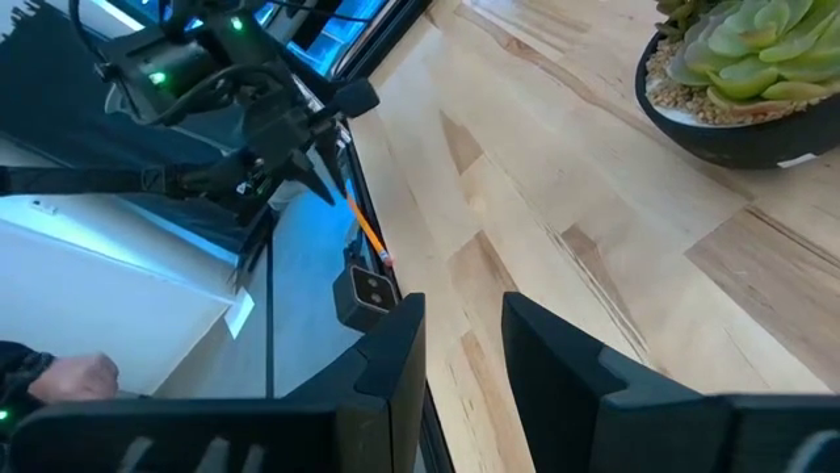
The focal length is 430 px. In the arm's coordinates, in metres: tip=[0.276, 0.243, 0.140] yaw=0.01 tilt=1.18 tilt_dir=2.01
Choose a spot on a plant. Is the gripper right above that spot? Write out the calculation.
Plant: pixel (759, 50)
Where the gripper would land: (682, 415)
Offset right in the picture ≈ 0.091 m
Offset up in the picture ≈ 0.106 m
Picture right, in the arm's axes = (cos(yaw), sin(yaw)) = (cos(0.01), sin(0.01)) = (1.000, 0.010)
Picture up, in the arm's axes = (-sin(yaw), cos(yaw)) = (-0.010, 1.000)
Move = offset right · picture right + offset up · picture up = 0.091 · (1.000, 0.010) + 0.106 · (-0.010, 1.000) = (0.090, 0.107) m
New position = tip + move = (0.276, 0.243) + (0.090, 0.107) = (0.366, 0.350) m
Length of the move = √(0.090² + 0.107²) = 0.140 m
Lined up (within 0.02 m)? 0.140 ≥ 0.02, so no
